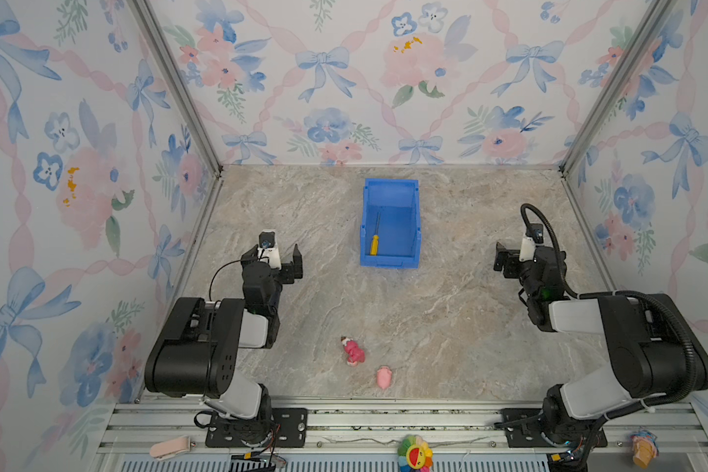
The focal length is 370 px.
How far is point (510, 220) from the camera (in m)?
1.097
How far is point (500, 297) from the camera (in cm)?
93.7
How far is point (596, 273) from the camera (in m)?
0.992
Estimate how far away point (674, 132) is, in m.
0.826
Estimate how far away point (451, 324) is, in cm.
90.0
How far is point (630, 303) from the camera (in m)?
0.533
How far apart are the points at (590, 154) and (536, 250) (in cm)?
57.3
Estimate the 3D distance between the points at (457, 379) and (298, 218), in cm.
60.6
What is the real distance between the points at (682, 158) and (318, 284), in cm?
89.3
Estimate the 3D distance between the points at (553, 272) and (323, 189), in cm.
70.1
